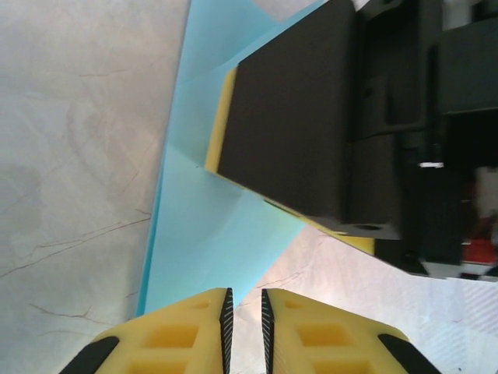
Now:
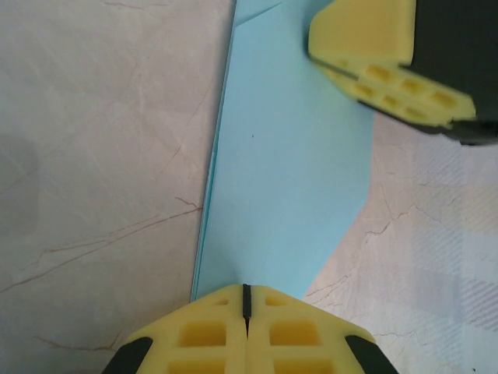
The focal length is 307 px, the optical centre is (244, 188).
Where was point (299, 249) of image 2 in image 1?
[248, 249]
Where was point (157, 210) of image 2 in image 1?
[120, 218]
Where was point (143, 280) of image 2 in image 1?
[109, 269]
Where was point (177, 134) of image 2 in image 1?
[135, 162]
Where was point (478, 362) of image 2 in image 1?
[465, 362]
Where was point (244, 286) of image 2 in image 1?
on the gripper
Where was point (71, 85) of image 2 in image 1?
[55, 134]
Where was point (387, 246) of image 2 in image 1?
[344, 248]
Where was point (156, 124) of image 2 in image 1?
[118, 156]
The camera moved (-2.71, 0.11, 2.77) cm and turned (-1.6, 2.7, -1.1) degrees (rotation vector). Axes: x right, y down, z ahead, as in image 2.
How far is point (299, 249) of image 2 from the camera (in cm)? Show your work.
Match in image 1: (248, 249)
Lens distortion: small
With the camera's turn undone = (248, 249) rotated by (1.6, -2.7, 1.1) degrees = (232, 240)
Shift in x = 232 - 299 = -67 px
Pixels from centre = 232 - 244 = -12 px
Depth = (focal length · move right - pixels from centre · move ahead) / shift = (307 · (-2.71) - (-12) · 2.77) / (-67) = (-831.97 - (-33.24)) / (-67) = -798.73 / (-67) = 11.9 cm
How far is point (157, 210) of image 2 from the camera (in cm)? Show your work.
Match in image 1: (120, 218)
Lens distortion: small
With the camera's turn undone = (120, 218) rotated by (1.6, -2.7, 1.1) degrees = (103, 207)
Shift in x = 103 - 157 = -54 px
Pixels from centre = 103 - 244 = -141 px
Depth = (focal length · move right - pixels from centre · move ahead) / shift = (307 · (-2.71) - (-141) · 2.77) / (-54) = (-831.97 - (-390.57)) / (-54) = -441.4 / (-54) = 8.2 cm
